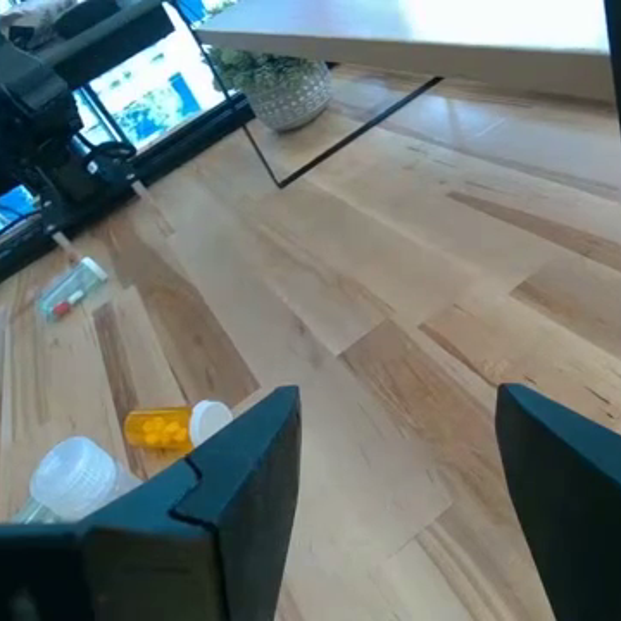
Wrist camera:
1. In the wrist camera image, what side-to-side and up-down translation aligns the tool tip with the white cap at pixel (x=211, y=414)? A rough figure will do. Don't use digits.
left three inches; down four inches
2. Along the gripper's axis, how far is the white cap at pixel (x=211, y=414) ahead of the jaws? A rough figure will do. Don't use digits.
six inches
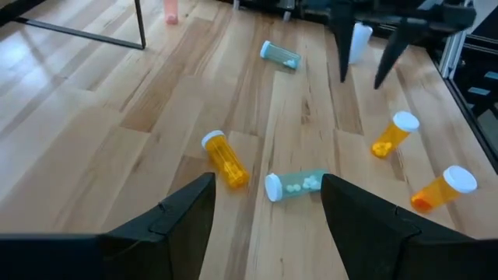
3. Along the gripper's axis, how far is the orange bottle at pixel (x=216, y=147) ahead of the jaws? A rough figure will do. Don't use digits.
six inches
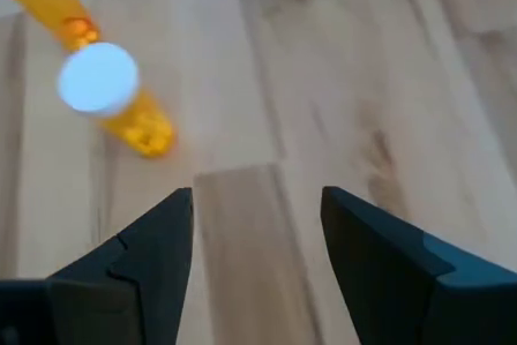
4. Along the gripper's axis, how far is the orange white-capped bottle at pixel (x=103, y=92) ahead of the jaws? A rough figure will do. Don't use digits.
one inch
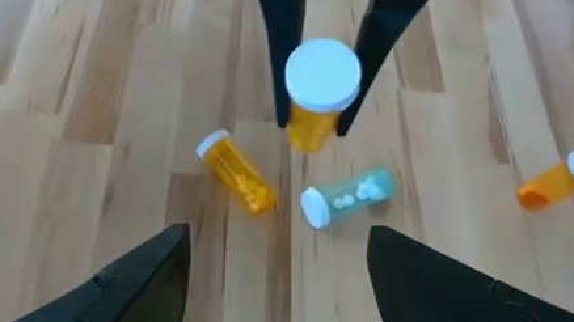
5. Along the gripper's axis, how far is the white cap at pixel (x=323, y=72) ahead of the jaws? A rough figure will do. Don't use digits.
two inches
